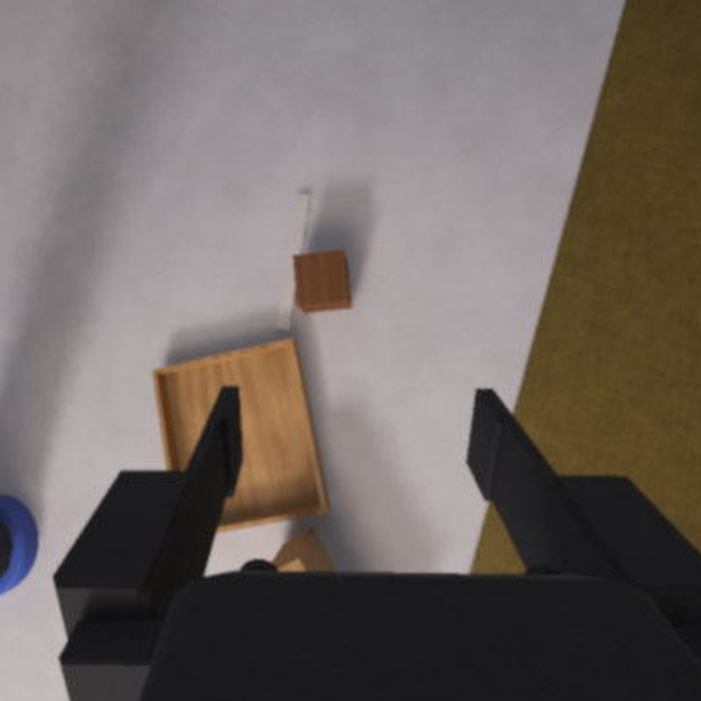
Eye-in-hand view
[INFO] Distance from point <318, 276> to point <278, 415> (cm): 13 cm
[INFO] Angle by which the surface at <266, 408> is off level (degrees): 0 deg
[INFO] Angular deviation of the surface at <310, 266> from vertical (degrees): 90 deg
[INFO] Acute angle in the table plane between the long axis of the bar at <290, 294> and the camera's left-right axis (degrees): 82 deg
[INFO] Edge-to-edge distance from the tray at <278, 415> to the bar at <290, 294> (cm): 1 cm
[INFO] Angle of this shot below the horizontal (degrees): 84 deg
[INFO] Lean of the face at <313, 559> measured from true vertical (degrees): 0 deg
